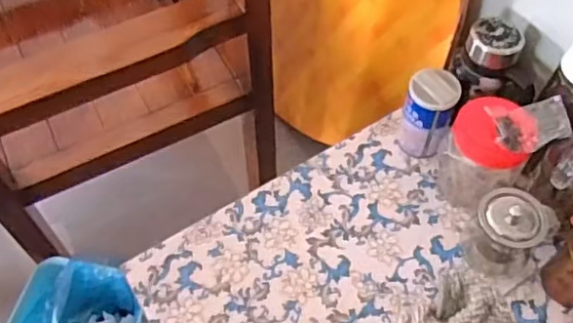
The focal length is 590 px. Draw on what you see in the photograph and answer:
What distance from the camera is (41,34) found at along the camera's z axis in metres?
1.17

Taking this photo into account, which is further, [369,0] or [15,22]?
[15,22]

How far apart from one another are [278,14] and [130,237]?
638 mm

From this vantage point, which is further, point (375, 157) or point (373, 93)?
point (373, 93)

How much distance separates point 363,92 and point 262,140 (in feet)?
0.71

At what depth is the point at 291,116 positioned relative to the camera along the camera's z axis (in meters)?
1.45

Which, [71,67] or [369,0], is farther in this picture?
[369,0]

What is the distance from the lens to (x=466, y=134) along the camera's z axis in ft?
2.35

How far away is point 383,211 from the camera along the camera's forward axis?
2.627ft

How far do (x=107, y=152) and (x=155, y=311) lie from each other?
42.5 centimetres

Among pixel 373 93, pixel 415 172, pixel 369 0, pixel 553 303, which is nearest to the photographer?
pixel 553 303

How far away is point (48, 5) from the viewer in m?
1.23

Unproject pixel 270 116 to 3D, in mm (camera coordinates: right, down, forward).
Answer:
(-30, -85, 1108)

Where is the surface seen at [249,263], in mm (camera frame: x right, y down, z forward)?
(-46, 129, 759)

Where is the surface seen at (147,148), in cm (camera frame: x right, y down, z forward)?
(-25.6, -2.4, 109.5)

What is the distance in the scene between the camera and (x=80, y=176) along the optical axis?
42.03 inches

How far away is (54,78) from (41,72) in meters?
0.03

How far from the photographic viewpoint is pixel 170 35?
88.9 cm

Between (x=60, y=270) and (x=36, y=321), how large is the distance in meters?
0.09

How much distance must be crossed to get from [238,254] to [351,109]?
1.630 ft

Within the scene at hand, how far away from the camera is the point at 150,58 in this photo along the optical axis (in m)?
0.85

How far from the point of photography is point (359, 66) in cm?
108.5

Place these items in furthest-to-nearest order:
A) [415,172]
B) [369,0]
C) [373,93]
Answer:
[373,93] → [369,0] → [415,172]
